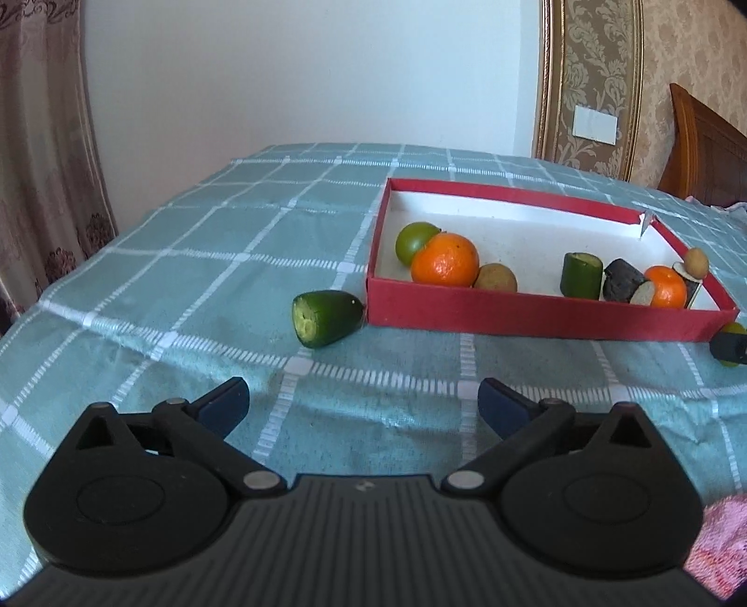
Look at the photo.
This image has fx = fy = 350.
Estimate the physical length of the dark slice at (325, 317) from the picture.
40 millimetres.
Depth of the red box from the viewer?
191 millimetres.
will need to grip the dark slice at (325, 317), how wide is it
28 millimetres.
